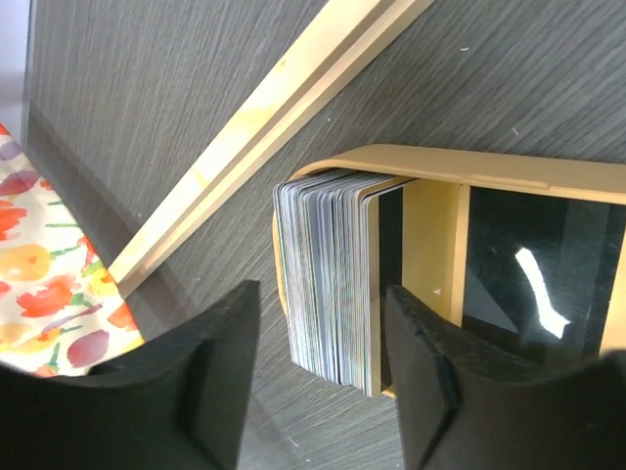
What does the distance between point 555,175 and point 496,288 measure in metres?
0.06

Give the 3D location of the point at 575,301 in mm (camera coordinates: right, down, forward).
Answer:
(98, 25, 153)

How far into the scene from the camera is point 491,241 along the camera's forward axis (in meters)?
0.16

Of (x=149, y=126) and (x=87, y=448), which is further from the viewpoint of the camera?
(x=149, y=126)

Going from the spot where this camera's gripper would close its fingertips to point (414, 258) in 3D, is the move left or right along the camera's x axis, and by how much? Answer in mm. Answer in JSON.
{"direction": "right", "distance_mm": 35}

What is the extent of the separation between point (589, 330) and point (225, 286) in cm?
22.6

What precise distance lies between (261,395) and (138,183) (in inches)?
7.44

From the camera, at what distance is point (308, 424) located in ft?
1.01

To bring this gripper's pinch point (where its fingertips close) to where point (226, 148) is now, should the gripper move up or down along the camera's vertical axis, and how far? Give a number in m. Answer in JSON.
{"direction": "up", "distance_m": 0.057}

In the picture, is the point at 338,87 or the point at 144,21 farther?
the point at 144,21

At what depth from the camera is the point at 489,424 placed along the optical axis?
5.3 centimetres

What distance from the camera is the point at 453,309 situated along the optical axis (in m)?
0.18

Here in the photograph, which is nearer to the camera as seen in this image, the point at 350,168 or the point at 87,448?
the point at 87,448

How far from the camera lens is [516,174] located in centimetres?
13.2

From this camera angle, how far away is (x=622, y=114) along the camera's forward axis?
5.26 inches

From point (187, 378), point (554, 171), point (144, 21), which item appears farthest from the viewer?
point (144, 21)

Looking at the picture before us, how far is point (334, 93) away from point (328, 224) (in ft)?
0.23

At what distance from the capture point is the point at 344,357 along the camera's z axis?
6.51 inches

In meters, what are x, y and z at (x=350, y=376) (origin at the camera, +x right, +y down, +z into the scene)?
(0.015, 0.056, 0.167)

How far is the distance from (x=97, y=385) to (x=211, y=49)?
222 millimetres

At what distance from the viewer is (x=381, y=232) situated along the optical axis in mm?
143

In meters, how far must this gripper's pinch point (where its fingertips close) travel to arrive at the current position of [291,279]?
0.02

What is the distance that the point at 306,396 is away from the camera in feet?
0.97

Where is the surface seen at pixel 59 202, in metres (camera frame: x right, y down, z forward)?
(-0.194, -0.025, 0.328)

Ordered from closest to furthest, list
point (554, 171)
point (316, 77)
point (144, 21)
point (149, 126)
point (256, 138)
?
point (554, 171) → point (316, 77) → point (256, 138) → point (144, 21) → point (149, 126)

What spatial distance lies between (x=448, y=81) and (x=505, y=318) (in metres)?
0.10

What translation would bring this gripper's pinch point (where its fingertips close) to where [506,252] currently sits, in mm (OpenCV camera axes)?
(73, -12, 13)
